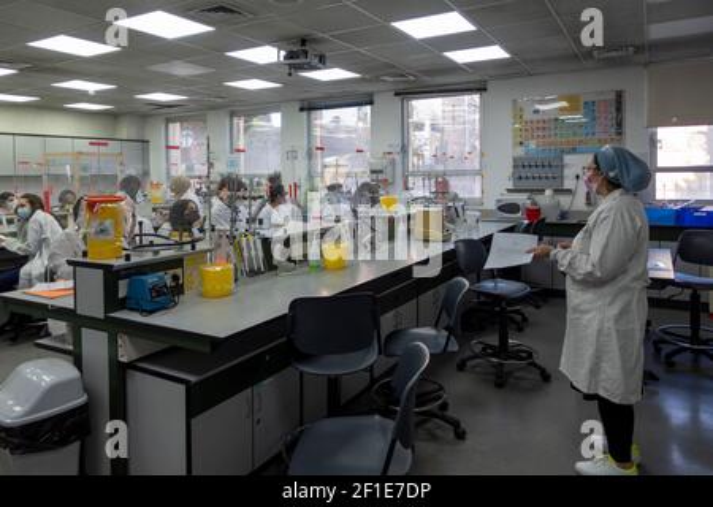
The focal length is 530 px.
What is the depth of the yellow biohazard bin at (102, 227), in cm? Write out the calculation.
Edge pixels: (104, 194), (104, 260)
Actual span ≈ 28.5 cm
Span in the image = 260 - 194 = 66 px
Depth = focal length × actual span / span in the image = 530 × 28.5 / 66 = 228.9 cm
